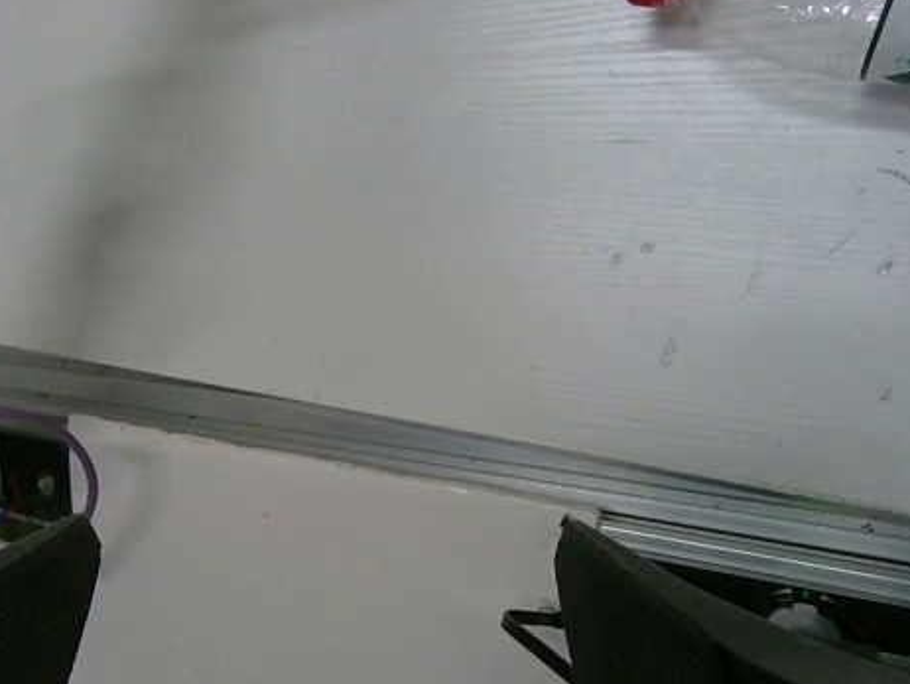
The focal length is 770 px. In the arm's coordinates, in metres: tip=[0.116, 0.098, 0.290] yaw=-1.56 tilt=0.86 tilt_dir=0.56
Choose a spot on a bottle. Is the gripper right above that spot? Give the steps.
Bottle: pixel (861, 18)
Where the gripper would land: (633, 391)
Gap right in the picture ≈ 0.080 m
Gap up in the picture ≈ 0.145 m
Picture right, in the arm's axes = (cos(yaw), sin(yaw)) = (cos(-1.56), sin(-1.56)) = (0.011, -1.000)
Picture up, in the arm's axes = (-sin(yaw), cos(yaw)) = (1.000, 0.011)
Move = gap right × picture right + gap up × picture up = 0.080 × (0.011, -1.000) + 0.145 × (1.000, 0.011) = (0.146, -0.078) m
New position = tip + move = (0.116, 0.098) + (0.146, -0.078) = (0.262, 0.020) m
Distance to move = √(0.146² + (-0.078)²) = 0.166 m
Lined up (within 0.02 m)? 0.166 ≥ 0.02, so no
